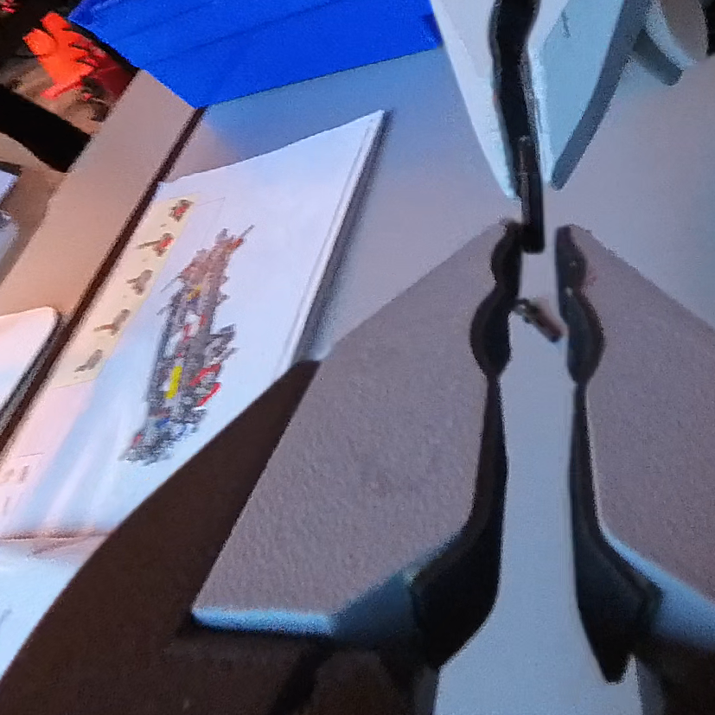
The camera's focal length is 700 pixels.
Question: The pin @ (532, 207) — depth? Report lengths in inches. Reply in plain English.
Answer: The pin @ (532, 207) is at a depth of 5.3 in.

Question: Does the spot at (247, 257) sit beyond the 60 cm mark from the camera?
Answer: No.

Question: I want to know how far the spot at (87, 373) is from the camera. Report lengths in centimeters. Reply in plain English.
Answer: Measured from the camera, the spot at (87, 373) is 45.0 cm away.

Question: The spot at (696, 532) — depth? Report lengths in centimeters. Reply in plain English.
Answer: The depth of the spot at (696, 532) is 6.7 cm.

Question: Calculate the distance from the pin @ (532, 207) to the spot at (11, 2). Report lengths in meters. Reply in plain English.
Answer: The 3D distance between the pin @ (532, 207) and the spot at (11, 2) comes to 2.177 m.

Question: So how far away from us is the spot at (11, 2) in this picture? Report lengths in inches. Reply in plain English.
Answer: From where the picture was taken, the spot at (11, 2) is about 76.5 in away.

